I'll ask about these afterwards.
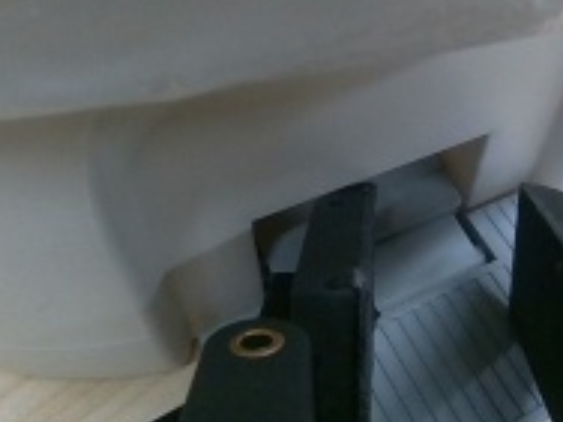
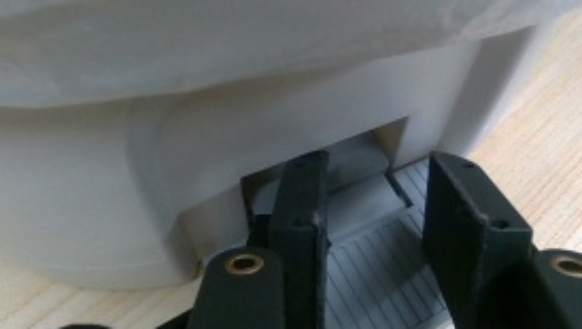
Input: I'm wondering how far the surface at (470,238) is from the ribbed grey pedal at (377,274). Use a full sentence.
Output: The real-world distance between the ribbed grey pedal at (377,274) and the surface at (470,238) is approximately 27 mm.
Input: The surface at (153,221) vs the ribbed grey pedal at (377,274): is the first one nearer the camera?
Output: yes
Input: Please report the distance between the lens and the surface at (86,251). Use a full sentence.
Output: From the lens, the surface at (86,251) is about 78 mm away.
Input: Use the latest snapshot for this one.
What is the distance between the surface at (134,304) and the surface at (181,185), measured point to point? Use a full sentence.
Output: The actual distance between the surface at (134,304) and the surface at (181,185) is close to 46 mm.
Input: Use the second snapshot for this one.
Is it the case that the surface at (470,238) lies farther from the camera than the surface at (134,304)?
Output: no
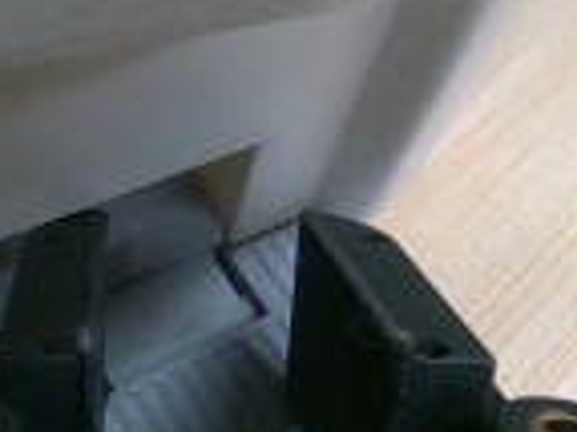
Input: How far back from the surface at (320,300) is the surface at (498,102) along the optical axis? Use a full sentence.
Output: The surface at (498,102) is more remote from the camera than the surface at (320,300) by 79 mm.
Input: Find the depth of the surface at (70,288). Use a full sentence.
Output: Relative to the camera, the surface at (70,288) sits at a depth of 79 mm.
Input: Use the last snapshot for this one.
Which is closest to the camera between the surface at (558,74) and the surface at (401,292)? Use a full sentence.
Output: Between the surface at (401,292) and the surface at (558,74), the nearer to the camera turns out to be the surface at (401,292).
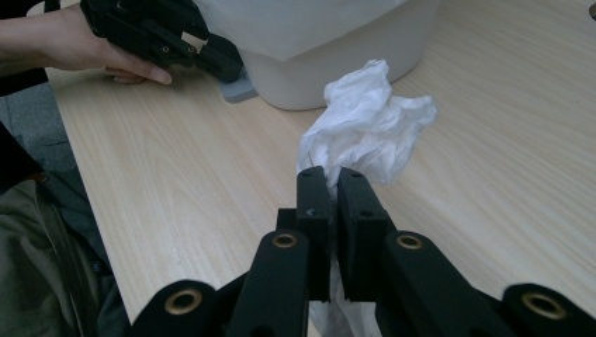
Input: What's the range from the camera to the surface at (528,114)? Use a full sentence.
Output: Along the camera's viewing axis, the surface at (528,114) is 256 mm out.
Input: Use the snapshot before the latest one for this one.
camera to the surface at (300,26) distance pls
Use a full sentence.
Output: The surface at (300,26) appears at a camera distance of 77 mm.
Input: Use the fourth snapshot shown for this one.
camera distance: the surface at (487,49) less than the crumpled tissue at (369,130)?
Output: no
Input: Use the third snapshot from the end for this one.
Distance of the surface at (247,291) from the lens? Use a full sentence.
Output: The range from the camera to the surface at (247,291) is 62 mm.
